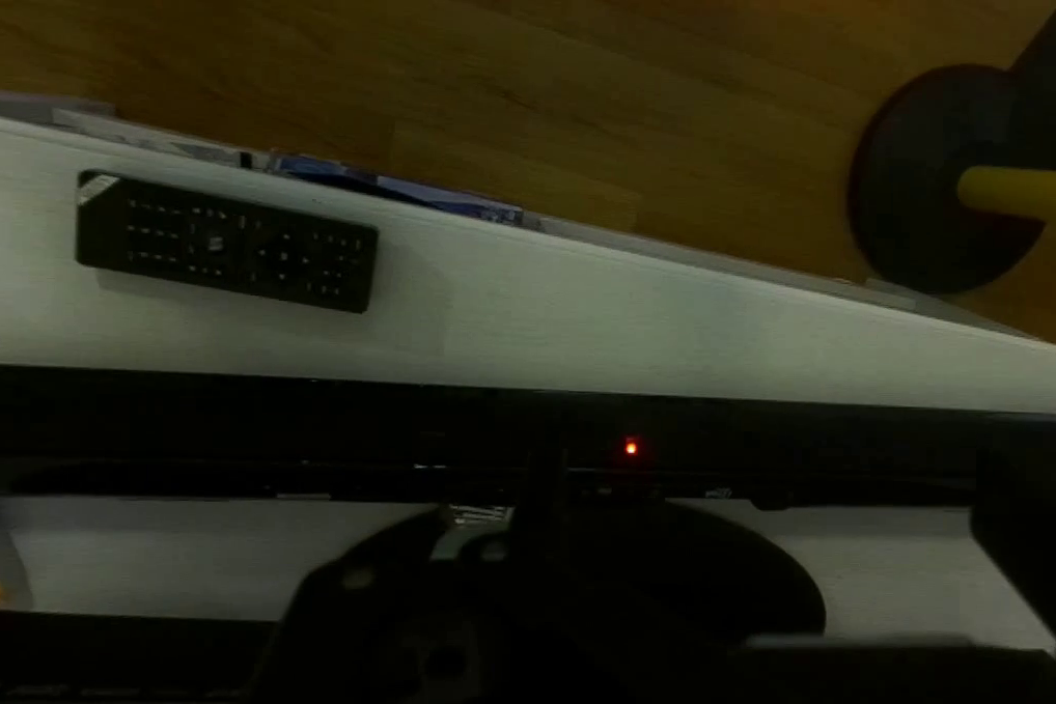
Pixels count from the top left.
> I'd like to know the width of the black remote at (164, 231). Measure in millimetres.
54
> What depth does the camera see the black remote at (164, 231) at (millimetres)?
449
